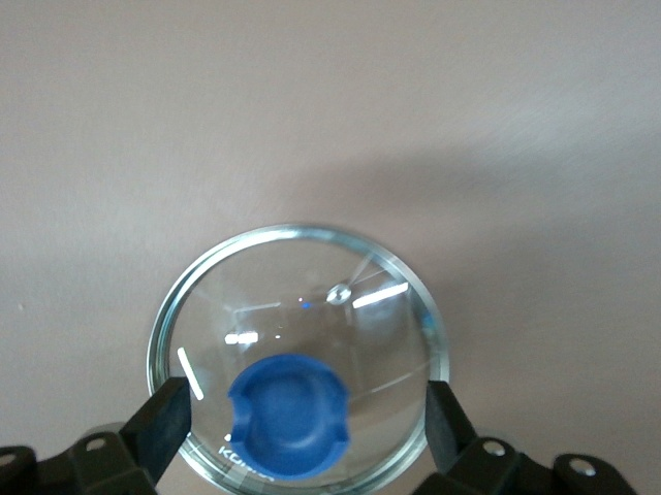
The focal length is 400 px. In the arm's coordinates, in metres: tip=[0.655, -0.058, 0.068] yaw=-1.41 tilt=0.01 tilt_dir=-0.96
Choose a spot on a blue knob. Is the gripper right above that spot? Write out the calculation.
Blue knob: pixel (290, 414)
Spot straight below the gripper: (310, 387)
Gap right in the picture ≈ -0.009 m
Gap up in the picture ≈ -0.013 m
Picture right, in the arm's axes = (cos(yaw), sin(yaw)) = (cos(-1.41), sin(-1.41)) = (0.160, -0.987)
Picture up, in the arm's axes = (-sin(yaw), cos(yaw)) = (0.987, 0.160)
Move = gap right · picture right + gap up · picture up = -0.009 · (0.160, -0.987) + (-0.013) · (0.987, 0.160) = (-0.014, 0.007) m
Target = tip + move = (0.655, -0.058) + (-0.014, 0.007) = (0.641, -0.051) m
Length of the move = √((-0.014)² + 0.007²) = 0.016 m
Lined up (within 0.02 m)? 0.016 < 0.02, so yes
